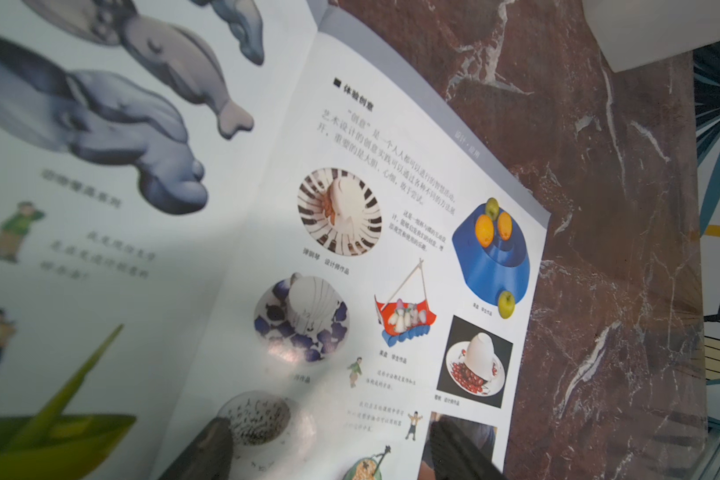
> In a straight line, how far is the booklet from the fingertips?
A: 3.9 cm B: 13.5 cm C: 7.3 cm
C
